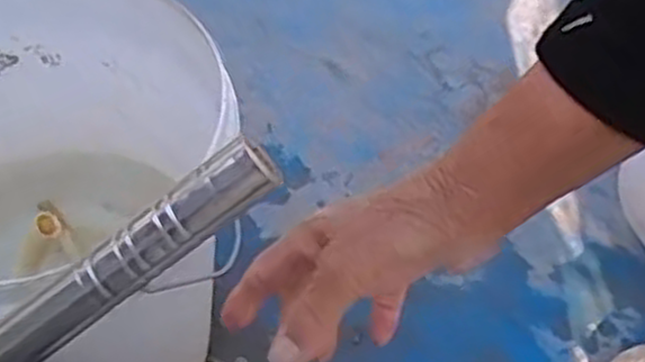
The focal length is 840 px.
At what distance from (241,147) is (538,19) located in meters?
0.978

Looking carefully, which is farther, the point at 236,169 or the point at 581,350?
the point at 581,350

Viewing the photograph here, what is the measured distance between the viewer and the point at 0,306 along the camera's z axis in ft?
1.648

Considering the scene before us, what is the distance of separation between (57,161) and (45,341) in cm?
52.8

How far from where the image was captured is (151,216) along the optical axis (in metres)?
0.319

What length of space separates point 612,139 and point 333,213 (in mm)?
134

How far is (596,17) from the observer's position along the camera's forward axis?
0.349m

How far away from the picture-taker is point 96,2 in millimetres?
709

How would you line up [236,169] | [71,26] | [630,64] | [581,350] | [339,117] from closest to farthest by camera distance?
[236,169], [630,64], [71,26], [581,350], [339,117]

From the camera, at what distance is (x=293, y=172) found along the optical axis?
99.9cm

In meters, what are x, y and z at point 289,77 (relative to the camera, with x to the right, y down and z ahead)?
(-0.044, -0.139, 1.117)

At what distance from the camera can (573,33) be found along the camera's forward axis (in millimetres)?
351

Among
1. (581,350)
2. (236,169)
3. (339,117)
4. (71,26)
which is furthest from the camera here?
(339,117)

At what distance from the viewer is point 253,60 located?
3.684 feet

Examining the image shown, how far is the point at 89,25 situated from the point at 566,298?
0.580 meters

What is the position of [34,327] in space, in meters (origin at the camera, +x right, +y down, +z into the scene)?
(-0.115, 0.058, 0.330)

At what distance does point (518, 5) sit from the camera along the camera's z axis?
48.38 inches

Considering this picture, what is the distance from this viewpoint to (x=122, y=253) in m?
0.322

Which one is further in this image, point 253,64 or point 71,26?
point 253,64

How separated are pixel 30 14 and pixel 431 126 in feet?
1.753

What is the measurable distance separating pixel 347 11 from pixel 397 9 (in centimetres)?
7.8

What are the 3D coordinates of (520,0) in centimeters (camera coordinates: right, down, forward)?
(28.7, -26.4, 124.1)

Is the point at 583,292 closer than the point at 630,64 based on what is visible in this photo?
No
